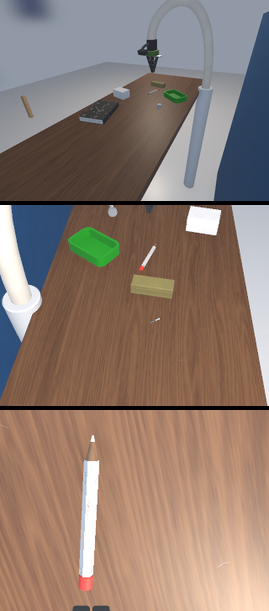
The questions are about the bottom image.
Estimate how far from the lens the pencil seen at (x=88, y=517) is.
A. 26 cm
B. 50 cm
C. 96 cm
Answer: A. 26 cm
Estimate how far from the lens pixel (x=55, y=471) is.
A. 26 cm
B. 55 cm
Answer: A. 26 cm
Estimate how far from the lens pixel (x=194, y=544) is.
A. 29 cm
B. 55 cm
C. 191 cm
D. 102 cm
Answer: A. 29 cm
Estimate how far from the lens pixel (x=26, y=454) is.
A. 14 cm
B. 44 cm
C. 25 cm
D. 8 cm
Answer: C. 25 cm
